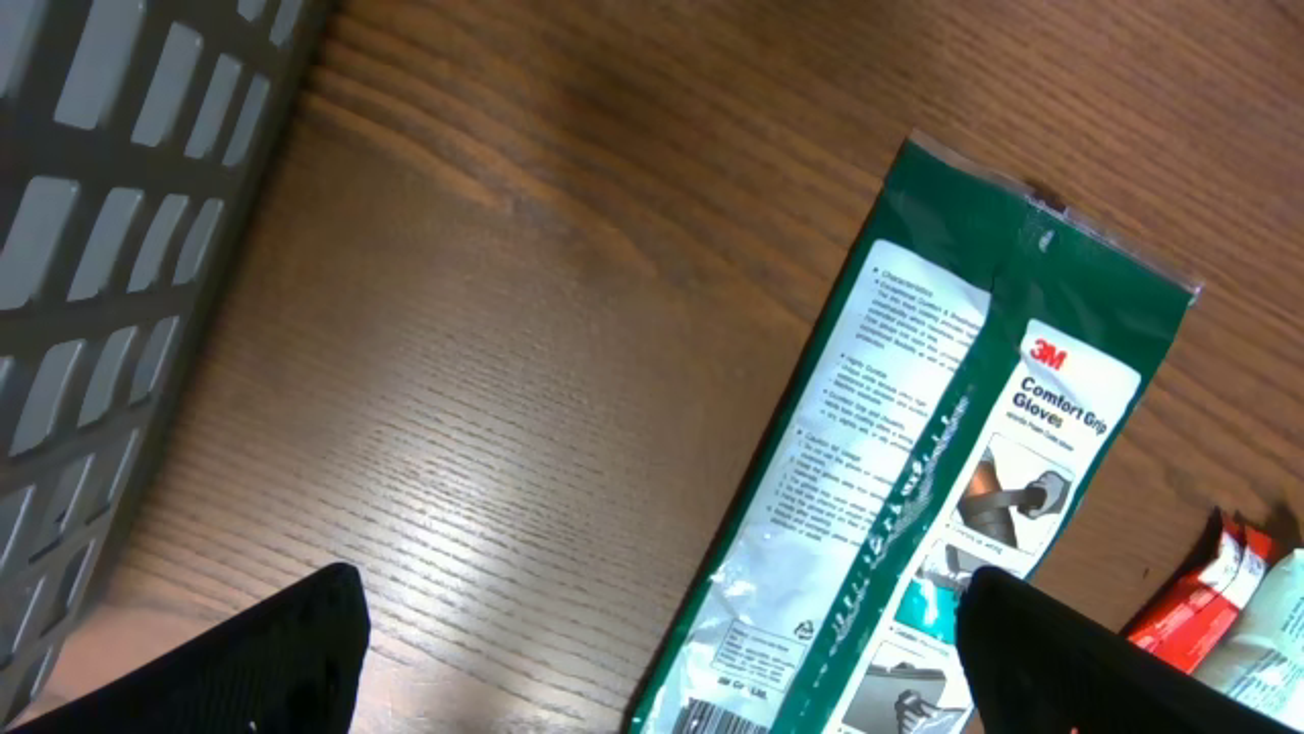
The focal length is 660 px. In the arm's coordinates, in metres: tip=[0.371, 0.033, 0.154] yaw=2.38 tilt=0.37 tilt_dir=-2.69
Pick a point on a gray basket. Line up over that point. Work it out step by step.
Gray basket: at (147, 82)
Where the gripper would land: (596, 410)
Offset right in the picture ≈ -0.097 m
Offset up in the picture ≈ 0.086 m
Picture right, in the arm's axes = (cos(yaw), sin(yaw)) = (cos(2.38), sin(2.38)) = (-0.724, 0.690)
Picture up, in the arm's axes = (-sin(yaw), cos(yaw)) = (-0.690, -0.724)
Move = offset right · picture right + offset up · picture up = -0.097 · (-0.724, 0.690) + 0.086 · (-0.690, -0.724) = (0.011, -0.129) m
New position = tip + move = (0.371, 0.033) + (0.011, -0.129) = (0.382, -0.096) m
Length of the move = √(0.011² + (-0.129)²) = 0.129 m
Lined up before moving (within 0.02 m)? 0.129 ≥ 0.02, so no
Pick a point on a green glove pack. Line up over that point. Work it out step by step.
Green glove pack: at (993, 335)
Where the gripper would land: (596, 410)
Offset right in the picture ≈ 0.151 m
Offset up in the picture ≈ 0.031 m
Picture right, in the arm's axes = (cos(yaw), sin(yaw)) = (cos(2.38), sin(2.38)) = (-0.724, 0.690)
Picture up, in the arm's axes = (-sin(yaw), cos(yaw)) = (-0.690, -0.724)
Move = offset right · picture right + offset up · picture up = 0.151 · (-0.724, 0.690) + 0.031 · (-0.690, -0.724) = (-0.131, 0.082) m
New position = tip + move = (0.371, 0.033) + (-0.131, 0.082) = (0.240, 0.115) m
Length of the move = √((-0.131)² + 0.082²) = 0.155 m
Lined up before moving (within 0.02 m)? 0.155 ≥ 0.02, so no
